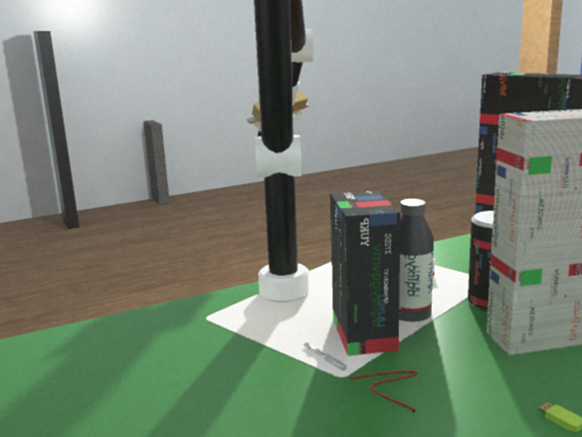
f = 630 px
Q1. is the spot at x=302, y=285 more distant from the lens than the spot at x=382, y=284
A1. yep

Q2. I want to know how far the bottle @ x=415, y=263 is from the camera.
A2. 77.6 centimeters

Q3. Looking at this photo, what's the depth of the spot at x=263, y=255?
A3. 289.7 centimeters

